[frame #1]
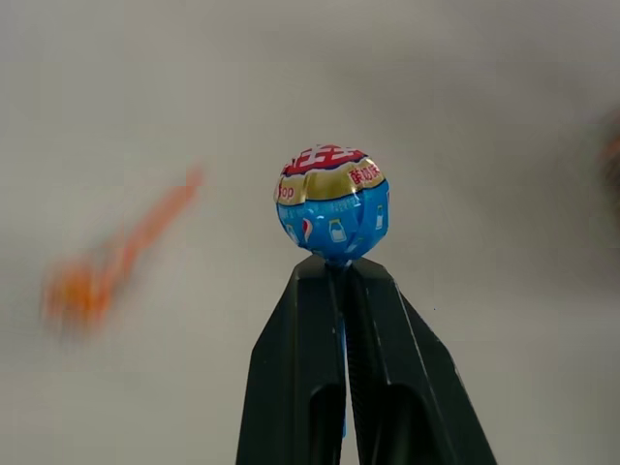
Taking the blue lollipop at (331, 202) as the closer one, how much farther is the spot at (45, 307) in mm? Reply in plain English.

The distance from the camera to the spot at (45, 307) exceeds that to the blue lollipop at (331, 202) by 100mm.

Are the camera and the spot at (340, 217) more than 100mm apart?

no

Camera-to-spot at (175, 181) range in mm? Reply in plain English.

The distance between the lens and the spot at (175, 181) is 198mm.

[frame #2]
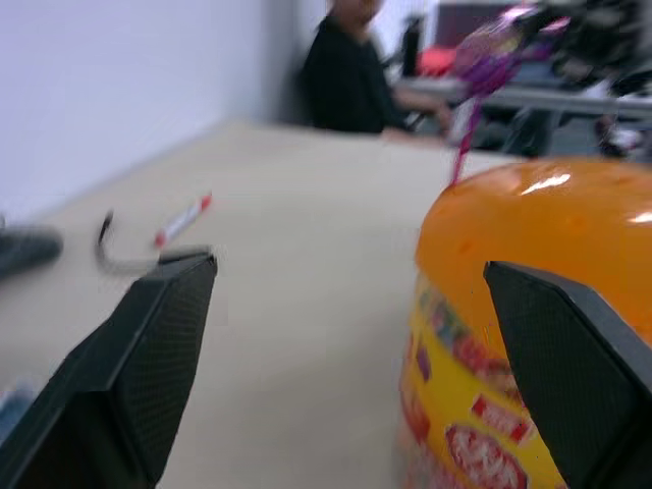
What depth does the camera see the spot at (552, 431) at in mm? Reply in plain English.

The spot at (552, 431) lies at roughly 74mm from the camera.

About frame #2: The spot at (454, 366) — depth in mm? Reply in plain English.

The scene depth at the spot at (454, 366) is 158mm.

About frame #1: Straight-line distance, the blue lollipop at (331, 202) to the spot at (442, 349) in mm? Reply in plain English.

The blue lollipop at (331, 202) and the spot at (442, 349) sit about 36mm from each other.

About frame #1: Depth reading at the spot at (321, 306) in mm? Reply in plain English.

The range from the camera to the spot at (321, 306) is 73mm.

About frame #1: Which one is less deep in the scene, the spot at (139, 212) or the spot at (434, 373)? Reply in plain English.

Of the two, the spot at (139, 212) and the spot at (434, 373), the one nearest the camera is the spot at (434, 373).

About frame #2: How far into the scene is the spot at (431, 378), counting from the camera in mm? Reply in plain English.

The scene depth at the spot at (431, 378) is 174mm.

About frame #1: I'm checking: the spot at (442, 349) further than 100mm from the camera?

no

